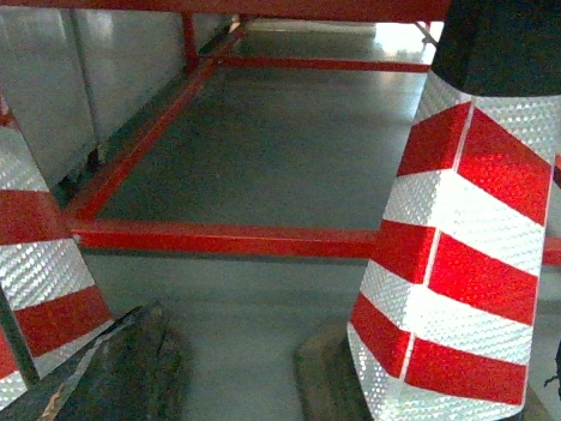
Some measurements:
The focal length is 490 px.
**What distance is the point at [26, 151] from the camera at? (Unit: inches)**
In this image, the depth of the point at [26, 151] is roughly 20.9 inches.

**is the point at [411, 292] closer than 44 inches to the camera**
Yes

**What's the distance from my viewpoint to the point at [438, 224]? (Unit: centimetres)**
The estimated depth of the point at [438, 224] from the camera is 48.1 centimetres.

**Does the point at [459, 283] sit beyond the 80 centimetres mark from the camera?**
No

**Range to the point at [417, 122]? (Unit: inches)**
Relative to the camera, the point at [417, 122] sits at a depth of 20.7 inches.

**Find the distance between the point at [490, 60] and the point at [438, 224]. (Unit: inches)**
The real-world distance between the point at [490, 60] and the point at [438, 224] is approximately 6.4 inches.

